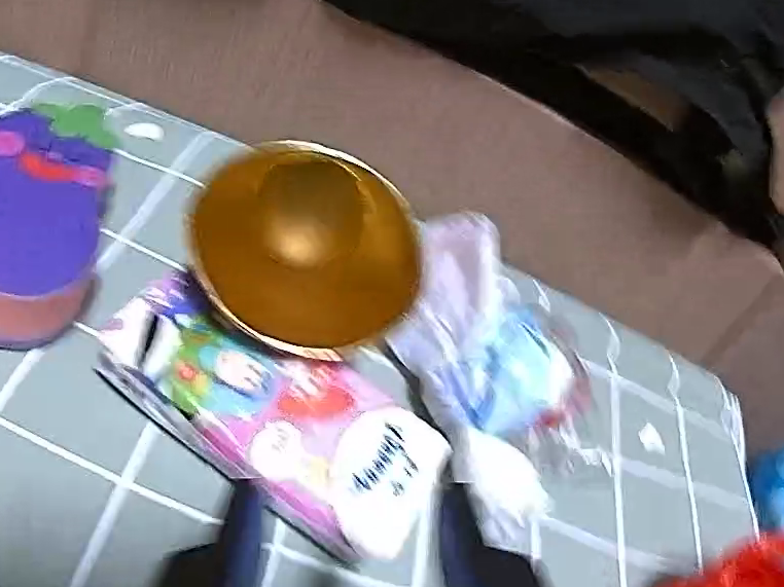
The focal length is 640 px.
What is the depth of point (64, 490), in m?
0.167
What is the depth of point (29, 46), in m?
0.317
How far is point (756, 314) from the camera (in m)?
0.347
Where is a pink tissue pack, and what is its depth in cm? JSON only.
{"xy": [346, 466], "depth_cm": 18.8}
